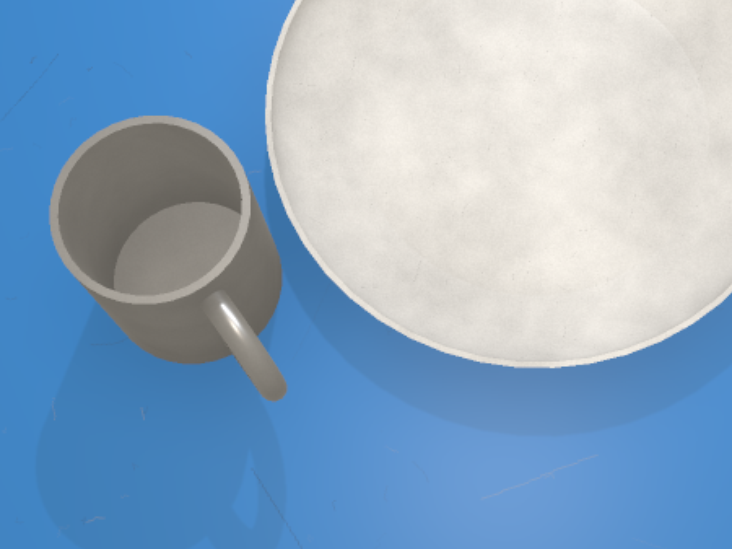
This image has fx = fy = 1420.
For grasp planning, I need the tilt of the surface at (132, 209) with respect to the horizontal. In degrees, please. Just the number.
90
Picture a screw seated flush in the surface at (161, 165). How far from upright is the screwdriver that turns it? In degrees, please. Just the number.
90
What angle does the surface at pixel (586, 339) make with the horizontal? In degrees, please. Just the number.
33
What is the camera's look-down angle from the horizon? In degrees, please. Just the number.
71
